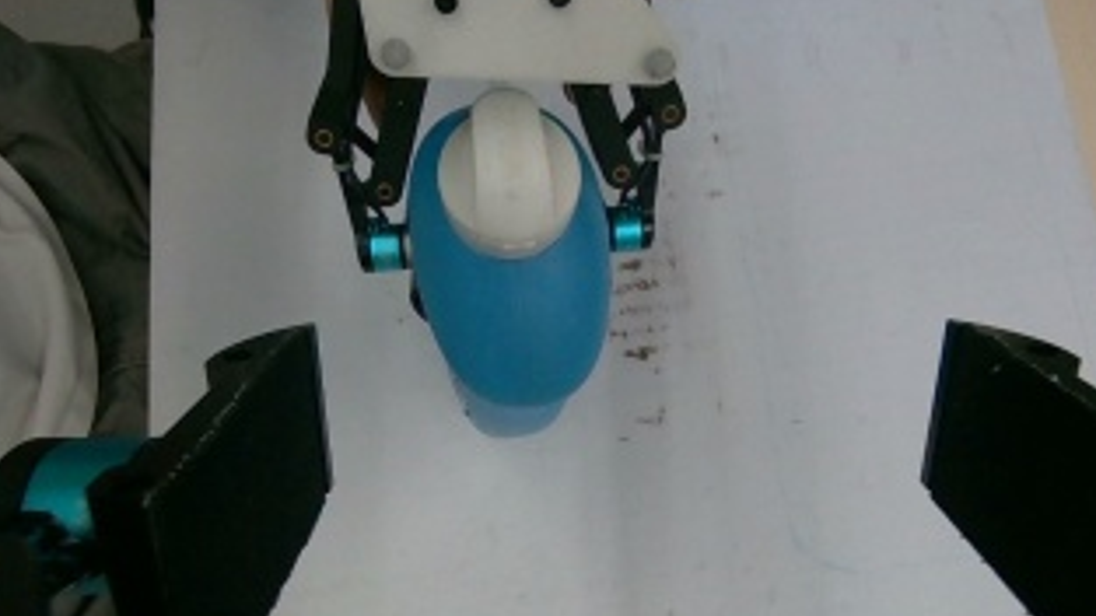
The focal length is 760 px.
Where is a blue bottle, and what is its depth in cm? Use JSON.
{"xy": [505, 222], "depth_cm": 18.3}
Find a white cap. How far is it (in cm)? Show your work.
Position in the image: (505, 162)
Endpoints: (457, 230), (559, 128)
Apparent size = sqrt((559 - 457)^2 + (230 - 128)^2) = 144 px
Physical size ≈ 3.5 cm
Depth = focal length * physical size / apparent size = 760 * 3.5 / 144 = 18.5 cm
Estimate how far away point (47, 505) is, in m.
0.069
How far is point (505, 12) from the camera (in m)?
0.153
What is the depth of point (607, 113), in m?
0.225
